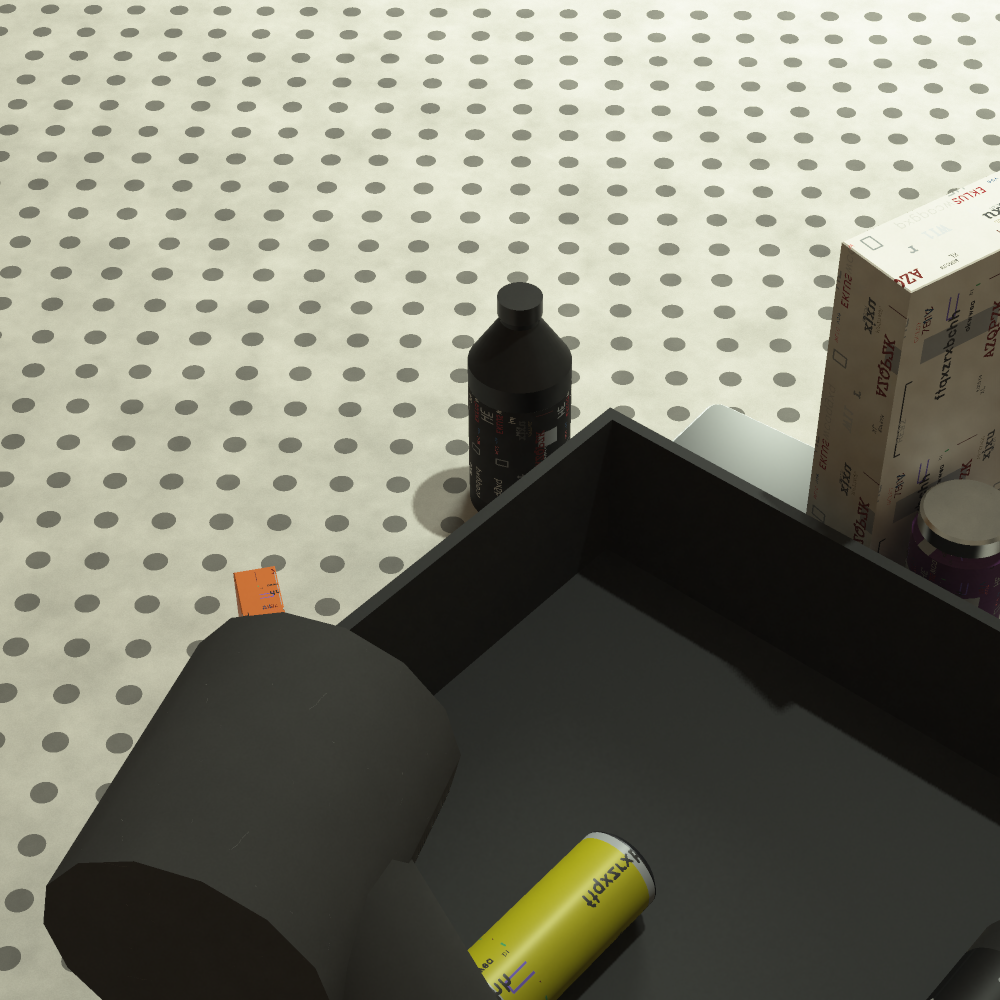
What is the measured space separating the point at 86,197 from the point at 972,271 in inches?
32.68

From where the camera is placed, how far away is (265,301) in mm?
1661

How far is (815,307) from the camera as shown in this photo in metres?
1.653

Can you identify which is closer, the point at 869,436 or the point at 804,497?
the point at 869,436

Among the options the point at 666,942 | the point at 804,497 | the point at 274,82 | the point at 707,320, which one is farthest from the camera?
the point at 274,82

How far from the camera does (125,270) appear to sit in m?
1.691

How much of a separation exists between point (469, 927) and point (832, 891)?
0.702ft

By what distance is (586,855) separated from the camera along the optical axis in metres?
1.202

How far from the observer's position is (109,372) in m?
1.599

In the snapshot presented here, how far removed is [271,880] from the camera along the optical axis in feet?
2.011

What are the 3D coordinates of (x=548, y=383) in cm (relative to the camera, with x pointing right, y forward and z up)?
(3.2, 139.6, 7.6)

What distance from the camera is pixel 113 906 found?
2.068 feet

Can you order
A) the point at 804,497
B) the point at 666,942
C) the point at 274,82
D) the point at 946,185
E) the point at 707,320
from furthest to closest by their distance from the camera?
1. the point at 274,82
2. the point at 946,185
3. the point at 707,320
4. the point at 804,497
5. the point at 666,942

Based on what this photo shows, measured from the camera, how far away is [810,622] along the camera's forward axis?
1350mm

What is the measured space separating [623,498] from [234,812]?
81.2 centimetres

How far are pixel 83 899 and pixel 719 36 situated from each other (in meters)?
1.455

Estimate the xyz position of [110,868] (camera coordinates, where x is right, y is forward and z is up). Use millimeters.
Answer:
(-113, 617, -107)

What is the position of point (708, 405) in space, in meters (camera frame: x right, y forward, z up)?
(0.154, 1.569, 0.070)

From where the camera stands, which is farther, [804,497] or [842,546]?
[804,497]

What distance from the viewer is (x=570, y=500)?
4.534 feet

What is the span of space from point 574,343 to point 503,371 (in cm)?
24.0

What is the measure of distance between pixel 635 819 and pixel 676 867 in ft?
0.139

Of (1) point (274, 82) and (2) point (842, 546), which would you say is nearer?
(2) point (842, 546)
